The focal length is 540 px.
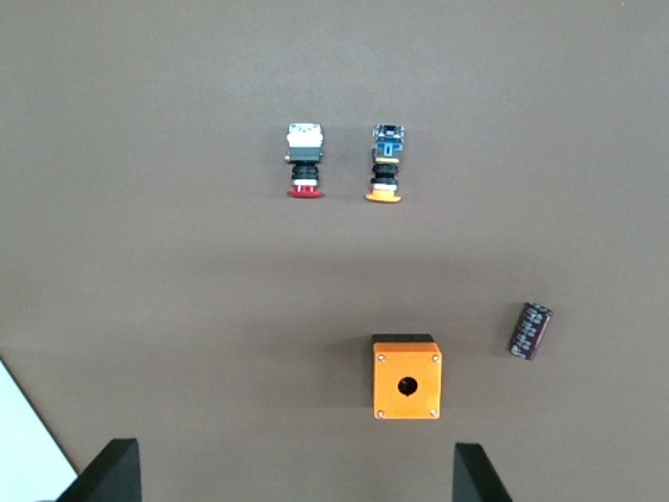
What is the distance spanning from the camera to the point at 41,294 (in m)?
0.634

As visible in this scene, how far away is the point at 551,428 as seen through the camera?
2.165ft

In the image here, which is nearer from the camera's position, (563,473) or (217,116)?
(217,116)

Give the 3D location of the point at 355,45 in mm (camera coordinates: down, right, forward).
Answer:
(-221, 22, 581)

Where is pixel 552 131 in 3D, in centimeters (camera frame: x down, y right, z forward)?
(-13.2, 24.2, 59.5)

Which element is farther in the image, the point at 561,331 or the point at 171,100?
the point at 561,331

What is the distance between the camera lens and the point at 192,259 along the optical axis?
2.051 ft

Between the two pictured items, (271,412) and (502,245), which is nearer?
(502,245)

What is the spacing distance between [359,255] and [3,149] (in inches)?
16.47

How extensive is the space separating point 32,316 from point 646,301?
72.9 centimetres

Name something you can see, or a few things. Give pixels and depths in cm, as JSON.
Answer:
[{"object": "red button", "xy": [305, 164], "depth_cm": 58.1}]

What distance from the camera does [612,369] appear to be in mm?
645

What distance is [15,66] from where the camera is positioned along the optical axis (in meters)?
0.587

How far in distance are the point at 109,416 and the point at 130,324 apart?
4.91 inches

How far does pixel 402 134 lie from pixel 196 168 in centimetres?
23.1

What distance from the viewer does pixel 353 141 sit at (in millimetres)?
599

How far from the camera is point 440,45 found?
0.579 m

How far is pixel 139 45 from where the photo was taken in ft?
1.910
